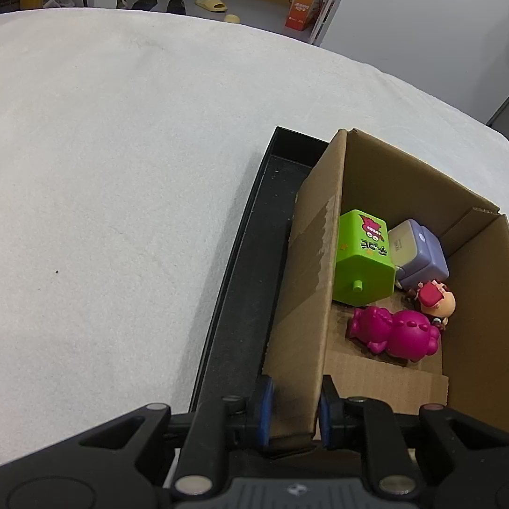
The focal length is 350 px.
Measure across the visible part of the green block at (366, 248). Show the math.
Real size ≈ 6.3 cm
Opposite edges: (362, 307), (369, 214)
Size in pixels = sqrt((369 - 362)^2 + (307 - 214)^2) = 93 px
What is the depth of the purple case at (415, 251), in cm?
25.3
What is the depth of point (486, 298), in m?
0.227
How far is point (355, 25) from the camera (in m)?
1.051
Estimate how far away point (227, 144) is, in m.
0.300
